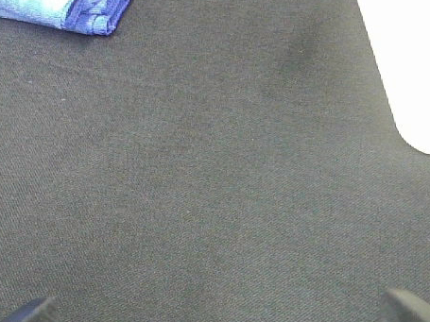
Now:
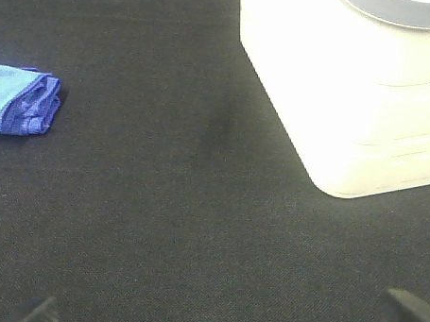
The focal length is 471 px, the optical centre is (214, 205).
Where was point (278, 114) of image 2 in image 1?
[371, 43]
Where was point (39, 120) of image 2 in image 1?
[105, 19]
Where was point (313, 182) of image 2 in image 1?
[398, 131]
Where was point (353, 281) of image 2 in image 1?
[423, 250]
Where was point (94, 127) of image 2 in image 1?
[162, 34]
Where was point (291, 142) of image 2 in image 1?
[381, 79]
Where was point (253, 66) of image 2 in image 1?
out of view
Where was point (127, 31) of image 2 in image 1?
out of view
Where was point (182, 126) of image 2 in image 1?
[259, 44]
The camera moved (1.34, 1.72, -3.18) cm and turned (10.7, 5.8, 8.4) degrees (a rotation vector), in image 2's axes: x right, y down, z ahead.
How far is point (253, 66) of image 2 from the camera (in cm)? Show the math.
Same point in image 1: out of view, so can't triangulate
Depth by eye: about 55.9 cm
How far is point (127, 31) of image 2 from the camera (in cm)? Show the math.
Same point in image 1: out of view, so can't triangulate
Depth by eye: about 61.1 cm
